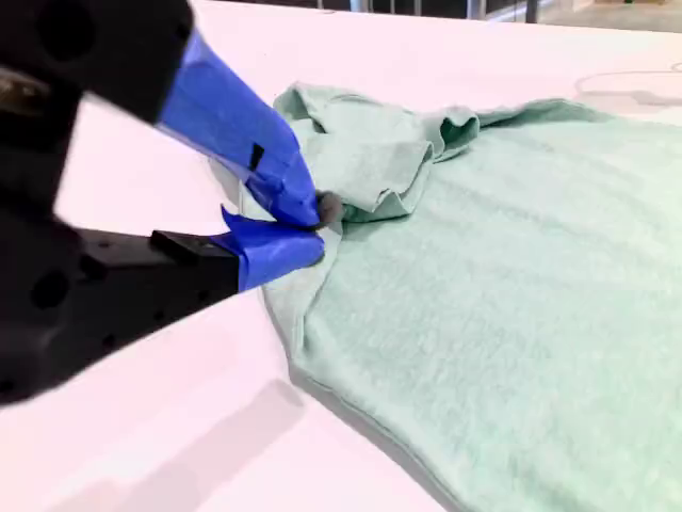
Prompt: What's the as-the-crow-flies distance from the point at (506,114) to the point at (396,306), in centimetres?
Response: 15.6

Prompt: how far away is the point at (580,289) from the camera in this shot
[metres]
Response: 0.137

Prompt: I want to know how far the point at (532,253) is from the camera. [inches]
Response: 6.0

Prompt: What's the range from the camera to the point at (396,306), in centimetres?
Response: 13.9

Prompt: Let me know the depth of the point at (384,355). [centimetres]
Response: 12.5

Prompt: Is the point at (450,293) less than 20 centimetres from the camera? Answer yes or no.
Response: Yes

